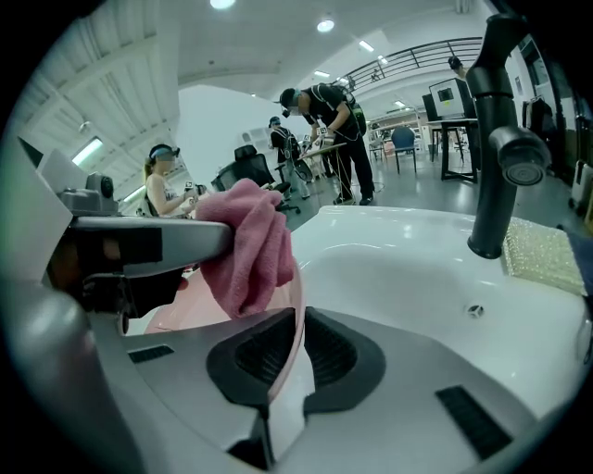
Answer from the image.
How much distance separates the camera from the surface at (390, 252)? Roughly is fine.
0.16 m

The surface at (402, 203) or the surface at (188, 256): which one is nearer the camera?
the surface at (188, 256)

How far does the surface at (245, 227) lie from the point of view of this shot? Roughly is fine.
0.10 m

Would you say the surface at (183, 254) or the surface at (412, 249) is farther from the camera?
the surface at (412, 249)

